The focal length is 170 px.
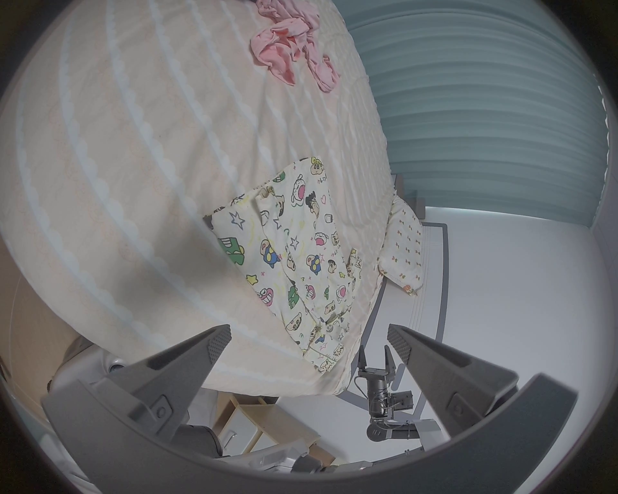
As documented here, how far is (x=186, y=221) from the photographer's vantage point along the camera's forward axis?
18.0 cm

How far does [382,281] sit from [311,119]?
108.2cm

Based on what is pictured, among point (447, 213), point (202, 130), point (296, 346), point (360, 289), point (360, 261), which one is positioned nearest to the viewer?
point (202, 130)

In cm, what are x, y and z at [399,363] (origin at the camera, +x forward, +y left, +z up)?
(72.3, -50.2, -63.8)

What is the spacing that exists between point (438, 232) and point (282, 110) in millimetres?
1462

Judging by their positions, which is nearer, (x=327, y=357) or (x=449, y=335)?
(x=327, y=357)

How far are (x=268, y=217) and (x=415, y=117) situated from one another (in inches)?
57.42

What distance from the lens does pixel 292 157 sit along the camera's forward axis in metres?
0.307

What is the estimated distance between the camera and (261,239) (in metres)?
0.251

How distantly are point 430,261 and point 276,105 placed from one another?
1.295m

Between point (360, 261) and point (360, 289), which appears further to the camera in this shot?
point (360, 289)

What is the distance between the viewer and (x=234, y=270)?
0.239 m

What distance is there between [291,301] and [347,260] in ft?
0.926

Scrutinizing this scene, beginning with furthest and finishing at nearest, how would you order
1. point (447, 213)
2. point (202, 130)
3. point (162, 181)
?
1. point (447, 213)
2. point (202, 130)
3. point (162, 181)

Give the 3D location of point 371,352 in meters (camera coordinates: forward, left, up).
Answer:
(0.837, -0.373, -0.618)

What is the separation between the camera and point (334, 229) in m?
0.459

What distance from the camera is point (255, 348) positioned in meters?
0.281

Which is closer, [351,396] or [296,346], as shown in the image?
[296,346]

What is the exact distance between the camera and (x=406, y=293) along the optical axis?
0.985 meters

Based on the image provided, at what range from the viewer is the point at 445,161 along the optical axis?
106.3 centimetres

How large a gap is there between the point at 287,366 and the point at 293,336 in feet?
0.287

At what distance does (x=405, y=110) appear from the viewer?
3.031 ft

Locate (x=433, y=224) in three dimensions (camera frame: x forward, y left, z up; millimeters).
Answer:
(1239, -1098, 202)
